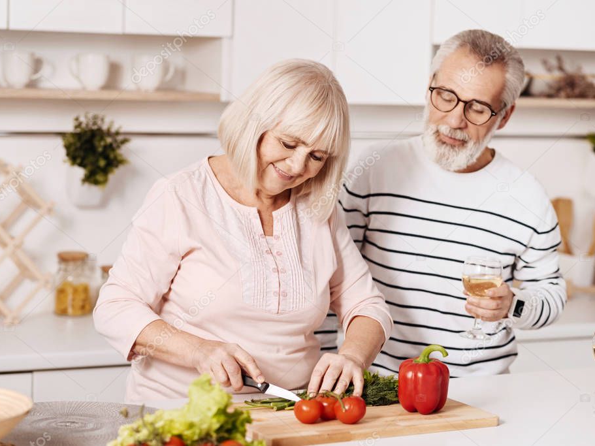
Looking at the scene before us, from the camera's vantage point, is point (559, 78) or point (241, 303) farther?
point (559, 78)

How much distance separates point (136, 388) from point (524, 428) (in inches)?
29.1

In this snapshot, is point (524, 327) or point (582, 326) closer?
point (524, 327)

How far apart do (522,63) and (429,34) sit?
742 mm

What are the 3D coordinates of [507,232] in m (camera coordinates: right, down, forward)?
(0.49, 0.02, 1.90)

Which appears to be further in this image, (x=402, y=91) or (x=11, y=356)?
(x=402, y=91)

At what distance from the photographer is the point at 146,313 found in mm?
1488

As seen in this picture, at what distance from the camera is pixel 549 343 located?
104 inches

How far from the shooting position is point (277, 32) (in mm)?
2426

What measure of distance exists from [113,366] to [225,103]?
2.98 feet

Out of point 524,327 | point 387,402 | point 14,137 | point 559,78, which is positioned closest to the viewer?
point 387,402

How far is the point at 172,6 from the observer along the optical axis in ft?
7.67

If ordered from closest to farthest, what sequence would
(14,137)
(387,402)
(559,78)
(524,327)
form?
1. (387,402)
2. (524,327)
3. (14,137)
4. (559,78)

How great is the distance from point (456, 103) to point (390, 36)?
0.78m

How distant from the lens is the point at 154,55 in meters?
2.58

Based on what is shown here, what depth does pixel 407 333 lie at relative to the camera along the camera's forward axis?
188 centimetres

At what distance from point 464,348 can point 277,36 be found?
1095mm

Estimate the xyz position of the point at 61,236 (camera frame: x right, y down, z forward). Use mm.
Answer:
(-737, 41, 2578)

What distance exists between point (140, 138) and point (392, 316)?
1.12m

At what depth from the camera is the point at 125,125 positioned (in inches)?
101

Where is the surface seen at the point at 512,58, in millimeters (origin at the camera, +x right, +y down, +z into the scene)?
(484, -371, 1849)

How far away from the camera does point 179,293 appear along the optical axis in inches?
61.2

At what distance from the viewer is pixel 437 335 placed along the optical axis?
6.13 feet
